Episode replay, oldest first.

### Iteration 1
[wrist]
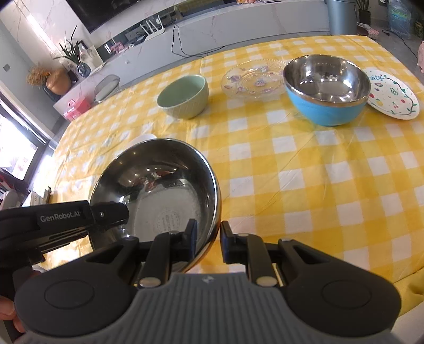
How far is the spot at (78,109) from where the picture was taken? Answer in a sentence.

The camera sees the spot at (78,109) at a depth of 1.695 m.

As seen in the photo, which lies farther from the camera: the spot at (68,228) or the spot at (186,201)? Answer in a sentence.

Of the spot at (68,228) and the spot at (186,201), the more distant from the viewpoint is the spot at (186,201).

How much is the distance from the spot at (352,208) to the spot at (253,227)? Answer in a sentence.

The 3D distance between the spot at (352,208) and the spot at (253,227) comes to 0.120 m.

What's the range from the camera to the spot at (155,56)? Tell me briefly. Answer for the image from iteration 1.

The scene depth at the spot at (155,56) is 1.492 m.


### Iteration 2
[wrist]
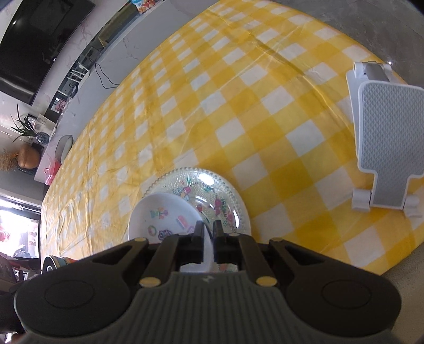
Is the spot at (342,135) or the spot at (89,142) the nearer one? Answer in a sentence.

For the spot at (342,135) versus the spot at (89,142), closer to the camera is the spot at (342,135).

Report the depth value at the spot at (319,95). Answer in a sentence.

Along the camera's viewing axis, the spot at (319,95) is 0.169 m out.


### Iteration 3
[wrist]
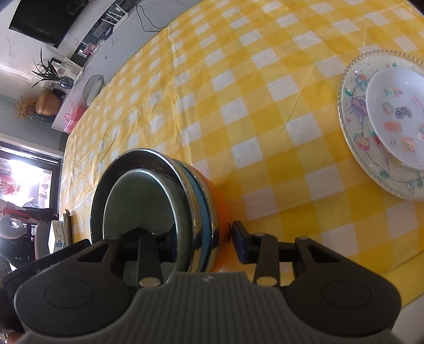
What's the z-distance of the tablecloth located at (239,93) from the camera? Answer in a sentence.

The tablecloth located at (239,93) appears at a camera distance of 0.223 m.

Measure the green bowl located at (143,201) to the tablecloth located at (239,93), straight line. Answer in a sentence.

As the crow flies, the green bowl located at (143,201) to the tablecloth located at (239,93) is 0.166 m.

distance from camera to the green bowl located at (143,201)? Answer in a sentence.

The green bowl located at (143,201) is at a depth of 0.153 m.

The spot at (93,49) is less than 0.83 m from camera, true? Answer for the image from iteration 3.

no

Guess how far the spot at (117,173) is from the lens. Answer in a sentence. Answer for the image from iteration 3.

Along the camera's viewing axis, the spot at (117,173) is 0.152 m out.

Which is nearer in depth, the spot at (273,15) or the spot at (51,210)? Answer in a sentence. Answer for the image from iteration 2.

Out of the spot at (273,15) and the spot at (51,210), closest to the camera is the spot at (273,15).

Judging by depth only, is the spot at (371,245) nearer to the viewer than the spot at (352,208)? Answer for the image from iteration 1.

yes

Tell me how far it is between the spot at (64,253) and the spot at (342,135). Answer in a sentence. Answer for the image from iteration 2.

The distance from the spot at (64,253) to the spot at (342,135) is 0.638 m.

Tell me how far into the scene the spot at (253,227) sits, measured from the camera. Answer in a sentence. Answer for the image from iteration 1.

The distance between the lens and the spot at (253,227) is 0.219 m.

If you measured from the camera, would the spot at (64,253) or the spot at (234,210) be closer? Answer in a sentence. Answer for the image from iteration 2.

Of the spot at (64,253) and the spot at (234,210), the one in front from the camera's view is the spot at (234,210).

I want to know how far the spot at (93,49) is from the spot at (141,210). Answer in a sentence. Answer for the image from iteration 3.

The spot at (93,49) and the spot at (141,210) sit about 2.157 m from each other.

